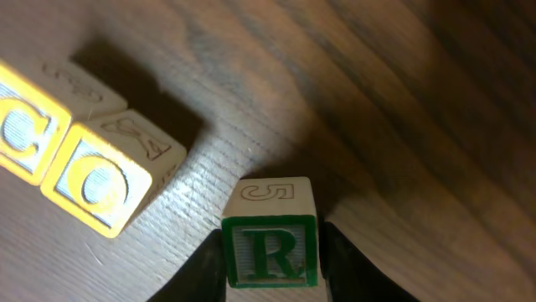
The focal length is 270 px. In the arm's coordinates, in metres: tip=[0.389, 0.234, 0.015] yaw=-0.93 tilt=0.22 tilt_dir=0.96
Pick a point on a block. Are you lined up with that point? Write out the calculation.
Block: pixel (269, 219)
Going straight down, the gripper lands at: (264, 249)
Error right in the image ≈ 0.002 m
Error up in the image ≈ 0.015 m
Image right, in the arm's axes = (cos(yaw), sin(yaw)) = (cos(-0.93), sin(-0.93)) = (0.598, -0.802)
Image up, in the arm's axes = (-sin(yaw), cos(yaw)) = (0.802, 0.598)
Move = error right * image right + error up * image up = 0.002 * (0.598, -0.802) + 0.015 * (0.802, 0.598) = (0.013, 0.007) m
Goal = tip + move = (0.389, 0.234) + (0.013, 0.007) = (0.402, 0.241) m
Distance to move = sqrt(0.013^2 + 0.007^2) = 0.015 m
Lined up (within 0.02 m)? 0.015 < 0.02, so yes
